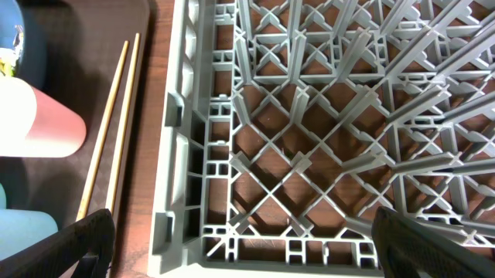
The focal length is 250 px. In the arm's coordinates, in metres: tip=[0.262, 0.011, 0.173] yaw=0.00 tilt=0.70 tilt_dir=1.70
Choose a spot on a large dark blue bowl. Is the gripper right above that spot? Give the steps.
Large dark blue bowl: at (33, 46)
Where the gripper would land: (263, 213)
Gap right in the picture ≈ -0.267 m
Gap up in the picture ≈ 0.187 m
Picture right, in the arm's axes = (cos(yaw), sin(yaw)) = (cos(0.00), sin(0.00)) = (1.000, 0.000)
Picture up, in the arm's axes = (-sin(yaw), cos(yaw)) = (0.000, 1.000)
Move = gap right × picture right + gap up × picture up = -0.267 × (1.000, 0.000) + 0.187 × (0.000, 1.000) = (-0.267, 0.187) m
Target = tip + move = (0.262, 0.011) + (-0.267, 0.187) = (-0.005, 0.198) m
Length of the move = √((-0.267)² + 0.187²) = 0.326 m
Lined up (within 0.02 m)? 0.326 ≥ 0.02, so no
